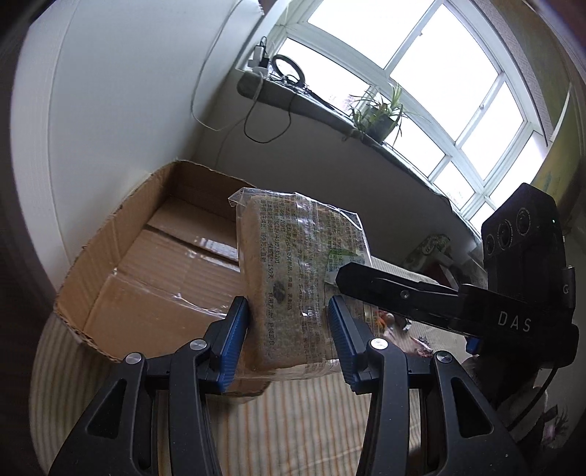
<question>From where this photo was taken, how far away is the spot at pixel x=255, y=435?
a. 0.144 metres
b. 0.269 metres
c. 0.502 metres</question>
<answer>a</answer>
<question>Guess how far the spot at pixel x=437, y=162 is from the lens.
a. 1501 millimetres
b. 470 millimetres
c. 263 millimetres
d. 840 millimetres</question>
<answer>a</answer>
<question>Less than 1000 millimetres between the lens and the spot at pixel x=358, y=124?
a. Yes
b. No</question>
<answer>a</answer>
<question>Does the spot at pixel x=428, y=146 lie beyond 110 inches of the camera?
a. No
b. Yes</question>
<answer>a</answer>
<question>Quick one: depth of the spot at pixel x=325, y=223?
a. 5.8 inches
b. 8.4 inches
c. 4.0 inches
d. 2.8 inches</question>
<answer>a</answer>
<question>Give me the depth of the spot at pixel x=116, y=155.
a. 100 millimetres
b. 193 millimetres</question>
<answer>b</answer>
